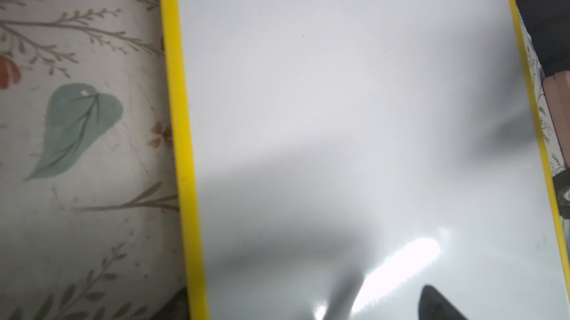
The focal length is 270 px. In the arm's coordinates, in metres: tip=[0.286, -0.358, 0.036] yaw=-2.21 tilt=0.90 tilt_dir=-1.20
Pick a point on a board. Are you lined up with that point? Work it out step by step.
Board: at (357, 111)
Where the gripper would land, going straight down: (287, 293)
Offset right in the picture ≈ 0.025 m
Offset up in the picture ≈ 0.072 m
Picture right, in the arm's axes = (cos(yaw), sin(yaw)) = (cos(-2.21), sin(-2.21)) = (-0.597, -0.803)
Picture up, in the arm's axes = (-sin(yaw), cos(yaw)) = (0.803, -0.597)
Move = offset right × picture right + offset up × picture up = 0.025 × (-0.597, -0.803) + 0.072 × (0.803, -0.597) = (0.043, -0.063) m
Target = tip + move = (0.286, -0.358) + (0.043, -0.063) = (0.329, -0.421) m
Length of the move = √(0.043² + (-0.063)²) = 0.076 m
Lined up (within 0.02 m)? 0.076 ≥ 0.02, so no
